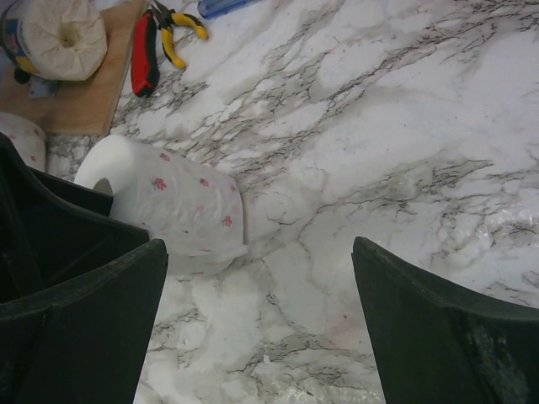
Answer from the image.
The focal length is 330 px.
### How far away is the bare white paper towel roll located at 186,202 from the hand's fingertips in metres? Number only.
0.129

